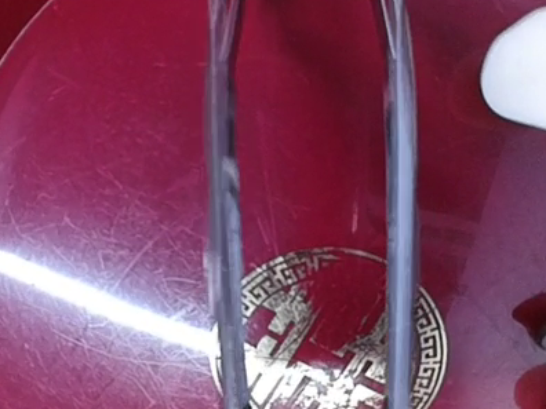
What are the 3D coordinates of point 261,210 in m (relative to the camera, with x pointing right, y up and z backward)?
(-0.003, -0.001, -0.127)

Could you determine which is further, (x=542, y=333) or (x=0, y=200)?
(x=0, y=200)

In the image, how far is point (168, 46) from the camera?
124 millimetres

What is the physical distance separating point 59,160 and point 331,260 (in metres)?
0.09

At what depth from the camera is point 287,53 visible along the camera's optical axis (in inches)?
4.76

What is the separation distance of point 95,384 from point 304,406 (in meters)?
0.07

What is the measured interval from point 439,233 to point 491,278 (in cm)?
2.2

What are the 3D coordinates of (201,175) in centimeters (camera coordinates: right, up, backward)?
(-2.0, 0.8, -12.8)

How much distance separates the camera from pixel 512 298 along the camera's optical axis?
12.3 centimetres

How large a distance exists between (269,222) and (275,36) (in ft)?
0.17

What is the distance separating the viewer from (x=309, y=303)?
129 mm

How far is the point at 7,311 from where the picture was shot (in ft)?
0.47

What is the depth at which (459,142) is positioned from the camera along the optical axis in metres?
0.12

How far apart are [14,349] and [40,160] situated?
6.8cm

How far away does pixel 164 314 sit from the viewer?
13.4 centimetres

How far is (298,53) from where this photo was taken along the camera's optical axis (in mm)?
120

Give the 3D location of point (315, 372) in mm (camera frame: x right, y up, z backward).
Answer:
(12, -49, -131)

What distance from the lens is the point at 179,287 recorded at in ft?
0.43

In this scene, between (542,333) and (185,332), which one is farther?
(185,332)

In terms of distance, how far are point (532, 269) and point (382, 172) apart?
54 mm
